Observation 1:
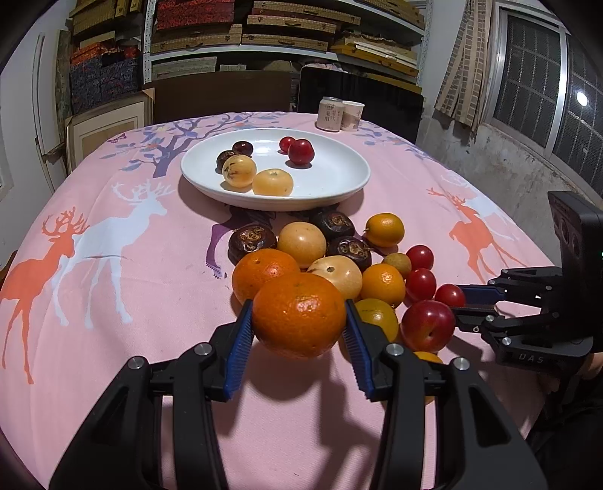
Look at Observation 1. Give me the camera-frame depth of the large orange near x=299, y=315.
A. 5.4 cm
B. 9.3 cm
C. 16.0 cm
B
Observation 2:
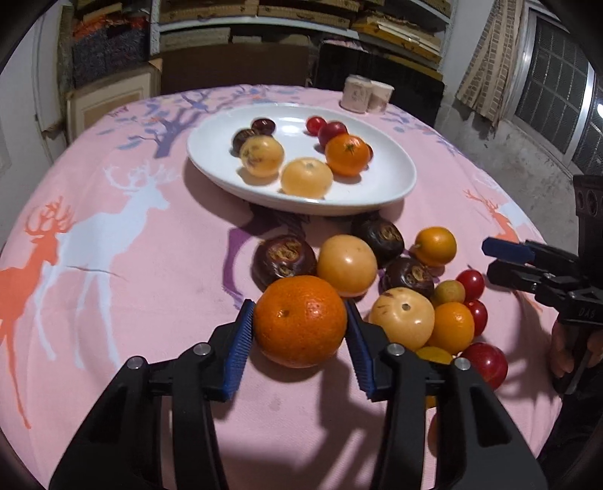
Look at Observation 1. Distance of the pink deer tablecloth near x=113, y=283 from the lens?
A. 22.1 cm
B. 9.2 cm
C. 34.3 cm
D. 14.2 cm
D
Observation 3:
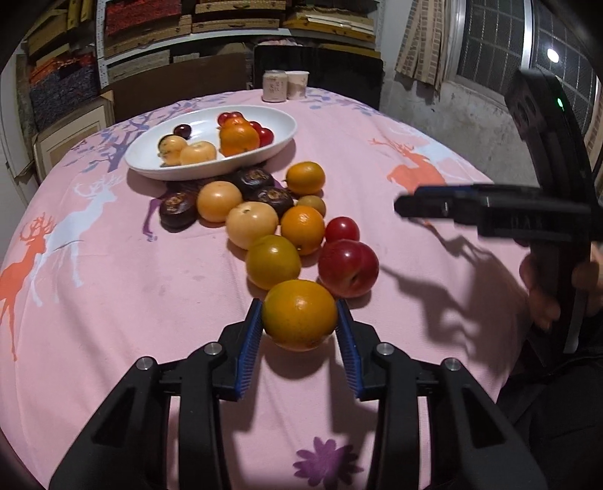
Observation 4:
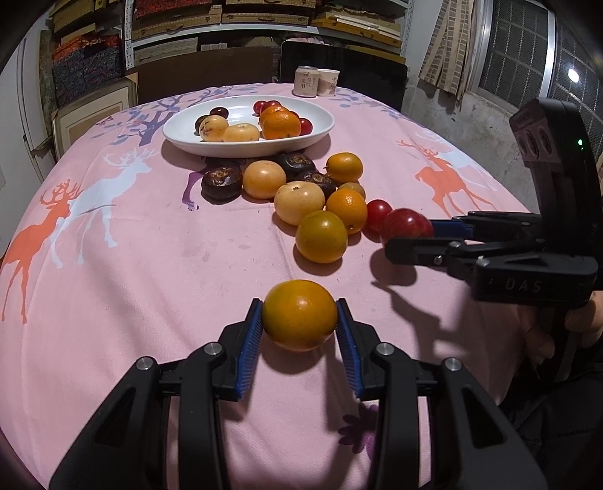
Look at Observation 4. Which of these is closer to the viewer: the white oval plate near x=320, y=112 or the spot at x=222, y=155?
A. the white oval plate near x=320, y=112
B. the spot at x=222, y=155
B
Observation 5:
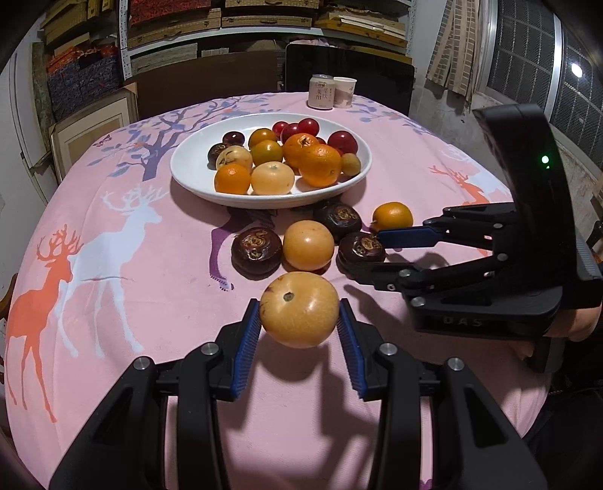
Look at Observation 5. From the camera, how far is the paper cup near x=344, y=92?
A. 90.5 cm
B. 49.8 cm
B
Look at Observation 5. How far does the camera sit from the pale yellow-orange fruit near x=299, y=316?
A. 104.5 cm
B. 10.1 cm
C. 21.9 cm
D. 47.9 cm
B
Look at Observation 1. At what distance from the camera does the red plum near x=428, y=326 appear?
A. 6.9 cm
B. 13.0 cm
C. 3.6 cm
B
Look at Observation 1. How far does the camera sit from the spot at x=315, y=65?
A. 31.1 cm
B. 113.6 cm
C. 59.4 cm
B
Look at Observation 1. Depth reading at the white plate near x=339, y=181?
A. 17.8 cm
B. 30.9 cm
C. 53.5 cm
B
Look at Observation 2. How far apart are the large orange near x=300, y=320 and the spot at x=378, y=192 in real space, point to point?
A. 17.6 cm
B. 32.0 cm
A
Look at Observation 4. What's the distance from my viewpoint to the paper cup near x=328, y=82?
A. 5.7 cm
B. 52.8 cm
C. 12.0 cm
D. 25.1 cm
B
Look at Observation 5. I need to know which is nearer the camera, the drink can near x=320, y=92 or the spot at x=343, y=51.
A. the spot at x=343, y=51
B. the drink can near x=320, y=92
B
